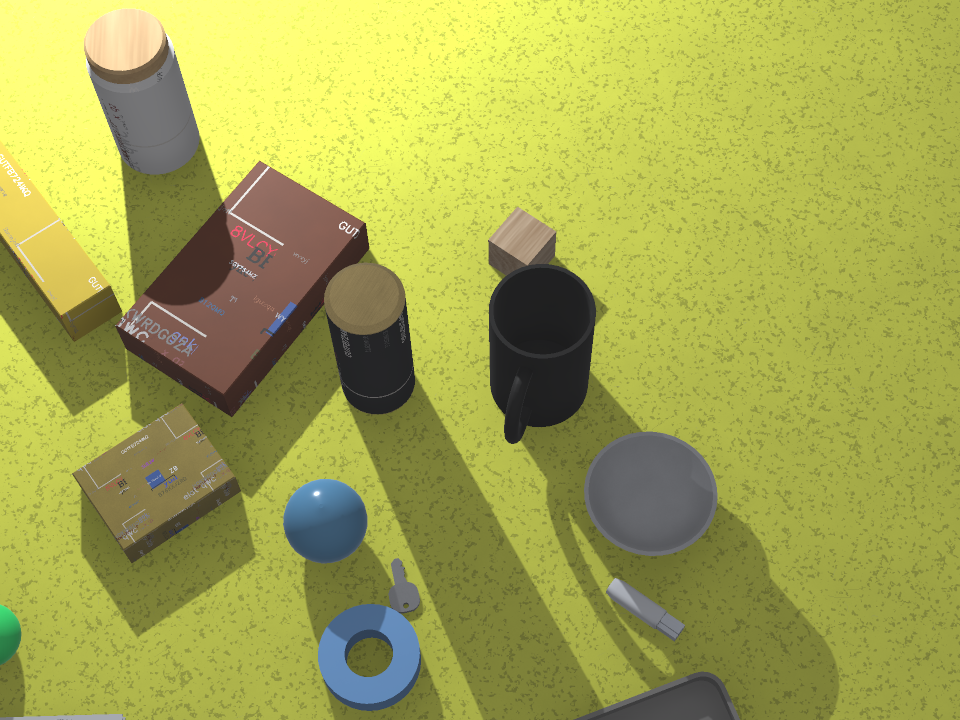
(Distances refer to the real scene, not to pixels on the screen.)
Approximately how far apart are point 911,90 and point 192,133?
1.852 ft

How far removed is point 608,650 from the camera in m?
1.06

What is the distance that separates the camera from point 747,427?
1.13 metres

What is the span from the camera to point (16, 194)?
1.18 meters

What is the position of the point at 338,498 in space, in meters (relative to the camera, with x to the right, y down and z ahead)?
(-0.094, 0.092, 1.054)

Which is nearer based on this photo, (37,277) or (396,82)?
(37,277)

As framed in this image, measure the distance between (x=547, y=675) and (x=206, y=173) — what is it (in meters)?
0.47

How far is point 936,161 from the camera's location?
4.029 ft

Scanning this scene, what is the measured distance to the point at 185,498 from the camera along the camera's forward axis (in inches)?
42.64

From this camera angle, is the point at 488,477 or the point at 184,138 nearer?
the point at 488,477

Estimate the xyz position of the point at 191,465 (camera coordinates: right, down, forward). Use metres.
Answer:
(-0.199, 0.073, 1.094)

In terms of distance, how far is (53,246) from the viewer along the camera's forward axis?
1.16 m

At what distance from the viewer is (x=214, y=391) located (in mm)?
1112

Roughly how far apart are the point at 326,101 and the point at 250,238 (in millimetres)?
160

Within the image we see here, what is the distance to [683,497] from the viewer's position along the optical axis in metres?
1.10

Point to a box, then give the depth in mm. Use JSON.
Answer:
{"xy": [243, 287], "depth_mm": 1143}

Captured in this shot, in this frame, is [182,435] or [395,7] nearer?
[182,435]

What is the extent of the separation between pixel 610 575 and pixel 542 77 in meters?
0.42
